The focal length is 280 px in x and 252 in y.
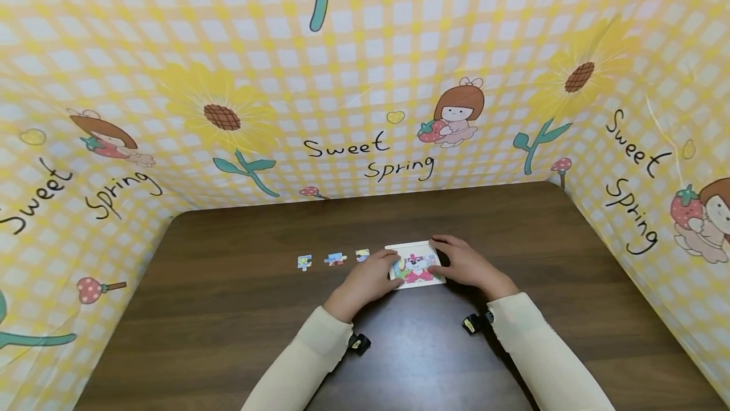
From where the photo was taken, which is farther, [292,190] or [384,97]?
[292,190]

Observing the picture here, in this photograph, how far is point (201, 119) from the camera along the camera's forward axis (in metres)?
0.499

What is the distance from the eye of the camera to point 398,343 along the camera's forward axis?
1.585 ft

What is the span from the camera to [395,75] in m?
0.426

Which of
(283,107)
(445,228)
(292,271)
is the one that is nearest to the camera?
(283,107)

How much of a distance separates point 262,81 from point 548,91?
1.597ft

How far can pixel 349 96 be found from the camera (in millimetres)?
441

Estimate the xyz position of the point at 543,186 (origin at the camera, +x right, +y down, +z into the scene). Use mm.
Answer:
(443, -57, 737)

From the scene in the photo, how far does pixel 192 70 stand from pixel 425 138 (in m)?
0.396

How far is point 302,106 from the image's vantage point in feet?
1.457

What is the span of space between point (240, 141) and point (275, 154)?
0.209 ft

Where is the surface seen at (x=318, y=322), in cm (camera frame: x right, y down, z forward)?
(-8.9, 19.8, 42.3)

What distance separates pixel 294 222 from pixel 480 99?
1.655ft

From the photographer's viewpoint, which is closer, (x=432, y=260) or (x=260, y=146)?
(x=260, y=146)

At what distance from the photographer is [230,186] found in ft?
2.067

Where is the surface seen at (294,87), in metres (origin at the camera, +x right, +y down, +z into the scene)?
(-0.123, -0.196, 0.416)

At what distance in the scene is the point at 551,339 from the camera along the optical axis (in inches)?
15.72

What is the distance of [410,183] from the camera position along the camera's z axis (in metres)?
0.685

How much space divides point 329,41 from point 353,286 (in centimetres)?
40.2

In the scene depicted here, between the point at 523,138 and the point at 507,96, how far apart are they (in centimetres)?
14.1

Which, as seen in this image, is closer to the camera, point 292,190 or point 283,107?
point 283,107

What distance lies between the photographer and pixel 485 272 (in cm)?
48.1

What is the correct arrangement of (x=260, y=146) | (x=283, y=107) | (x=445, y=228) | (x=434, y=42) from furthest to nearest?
(x=445, y=228), (x=260, y=146), (x=283, y=107), (x=434, y=42)
